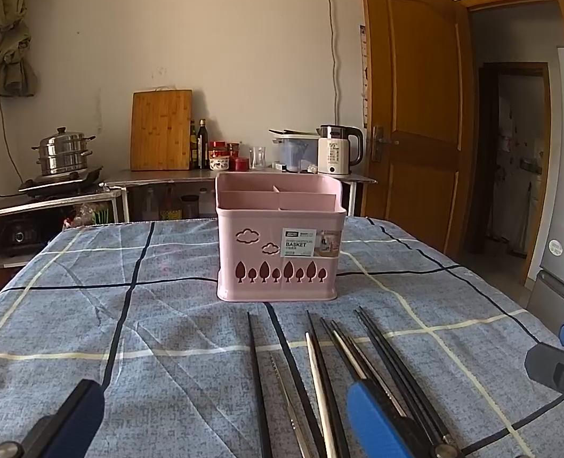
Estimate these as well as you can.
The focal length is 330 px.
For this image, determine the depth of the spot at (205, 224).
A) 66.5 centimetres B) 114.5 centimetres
A) 66.5 centimetres
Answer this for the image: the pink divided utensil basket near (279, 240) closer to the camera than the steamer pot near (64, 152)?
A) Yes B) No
A) Yes
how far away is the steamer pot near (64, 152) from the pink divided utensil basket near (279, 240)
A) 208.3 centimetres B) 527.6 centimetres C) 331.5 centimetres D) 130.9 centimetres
D) 130.9 centimetres
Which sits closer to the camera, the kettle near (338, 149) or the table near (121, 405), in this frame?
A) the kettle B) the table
B) the table
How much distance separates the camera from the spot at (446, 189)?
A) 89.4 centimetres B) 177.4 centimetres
B) 177.4 centimetres
